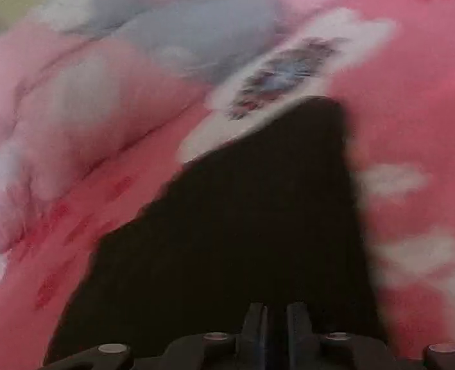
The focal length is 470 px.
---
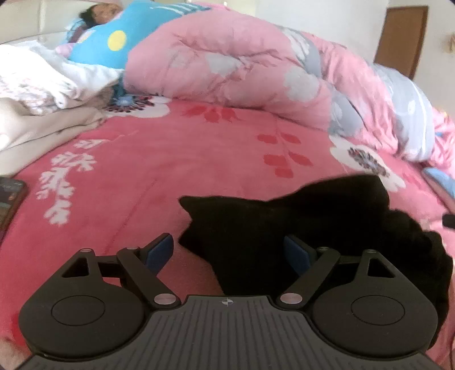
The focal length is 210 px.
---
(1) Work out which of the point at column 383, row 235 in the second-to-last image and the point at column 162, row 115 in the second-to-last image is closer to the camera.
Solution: point at column 383, row 235 in the second-to-last image
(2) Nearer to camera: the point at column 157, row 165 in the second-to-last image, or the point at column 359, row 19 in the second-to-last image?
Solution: point at column 359, row 19 in the second-to-last image
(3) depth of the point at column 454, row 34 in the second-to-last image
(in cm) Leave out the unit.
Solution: 29.2
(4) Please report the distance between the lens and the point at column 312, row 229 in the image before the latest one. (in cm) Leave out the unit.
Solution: 19.8
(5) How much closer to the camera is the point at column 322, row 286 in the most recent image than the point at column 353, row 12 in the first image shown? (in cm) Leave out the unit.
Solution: 41.0
